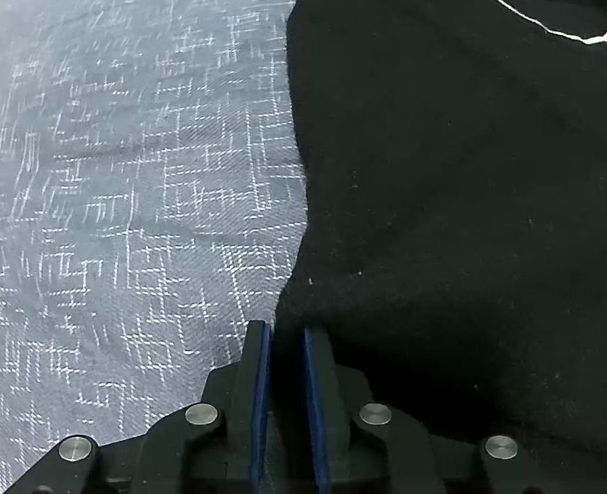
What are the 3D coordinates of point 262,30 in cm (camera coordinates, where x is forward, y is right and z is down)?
(20.1, -2.2, -11.7)

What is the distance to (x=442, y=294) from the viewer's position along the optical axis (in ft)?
0.415

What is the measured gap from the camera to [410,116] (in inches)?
6.57

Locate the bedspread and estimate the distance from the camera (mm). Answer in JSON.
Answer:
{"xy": [46, 169], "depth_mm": 163}

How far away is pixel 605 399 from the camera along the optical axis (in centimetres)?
11.4

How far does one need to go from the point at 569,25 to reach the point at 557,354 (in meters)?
0.242

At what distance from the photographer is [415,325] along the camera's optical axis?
0.402 ft

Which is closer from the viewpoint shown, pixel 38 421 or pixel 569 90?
pixel 38 421

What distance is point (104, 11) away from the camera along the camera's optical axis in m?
0.216

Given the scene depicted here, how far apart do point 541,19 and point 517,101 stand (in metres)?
0.109

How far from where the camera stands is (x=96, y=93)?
18.0 centimetres

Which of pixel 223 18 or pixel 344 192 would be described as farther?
pixel 223 18

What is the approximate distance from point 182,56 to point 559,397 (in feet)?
0.746

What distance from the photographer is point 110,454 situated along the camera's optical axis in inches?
2.71

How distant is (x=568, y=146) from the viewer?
17.1cm

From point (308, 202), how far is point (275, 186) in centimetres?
1.6

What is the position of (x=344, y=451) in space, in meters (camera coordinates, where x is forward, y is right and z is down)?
(0.071, 0.008, 0.039)

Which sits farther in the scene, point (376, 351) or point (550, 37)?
point (550, 37)
